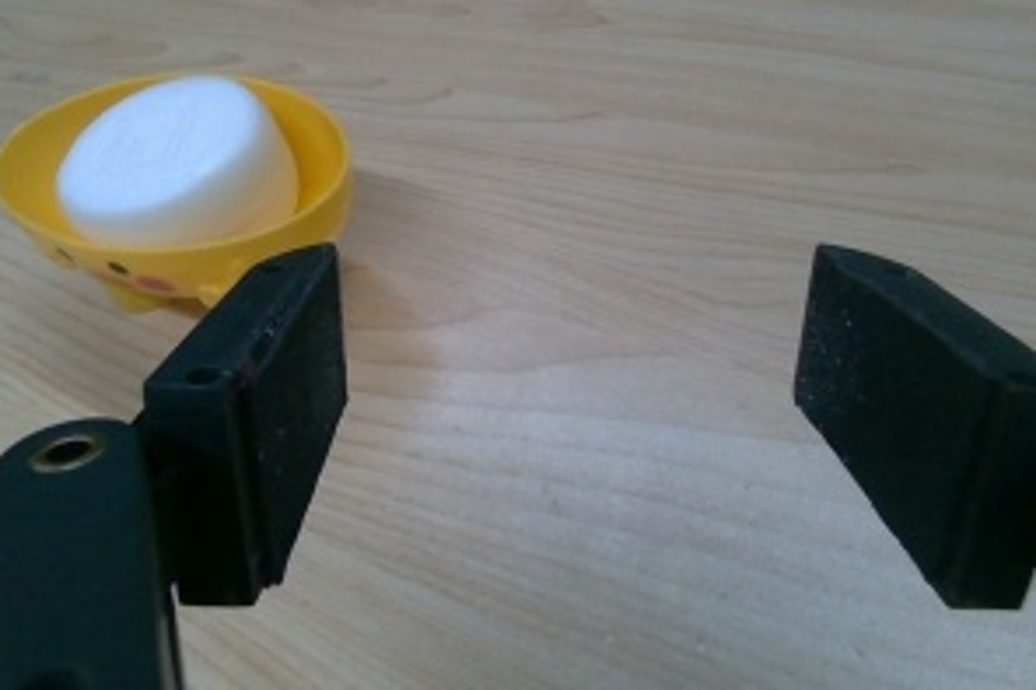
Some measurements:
Question: To pick up the round white soap bar @ (180, 176), how wide is it across? In metres, please. Number only.
Answer: 0.064

Question: In this picture, how far from the camera is the yellow bowl @ (148, 274)? In metres, please. Number only.
Answer: 0.207

